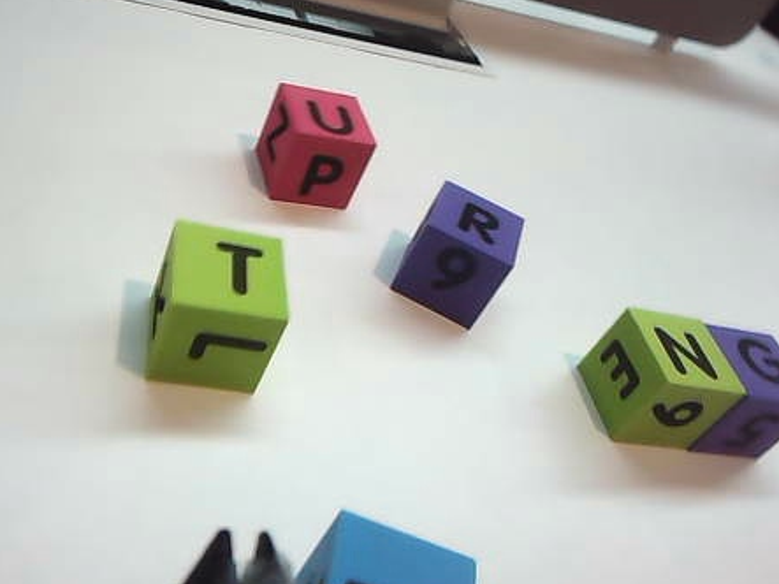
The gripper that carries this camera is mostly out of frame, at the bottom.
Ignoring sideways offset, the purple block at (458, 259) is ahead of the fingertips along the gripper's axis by 30 centimetres.
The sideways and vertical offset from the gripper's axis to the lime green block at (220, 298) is 3 centimetres left and 10 centimetres down.
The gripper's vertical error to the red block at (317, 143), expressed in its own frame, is 9 centimetres down.
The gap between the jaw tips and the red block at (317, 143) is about 37 centimetres.
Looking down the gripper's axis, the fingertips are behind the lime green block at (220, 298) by 21 centimetres.
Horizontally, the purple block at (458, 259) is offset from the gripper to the right.
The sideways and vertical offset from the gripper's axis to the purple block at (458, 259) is 8 centimetres right and 13 centimetres down.
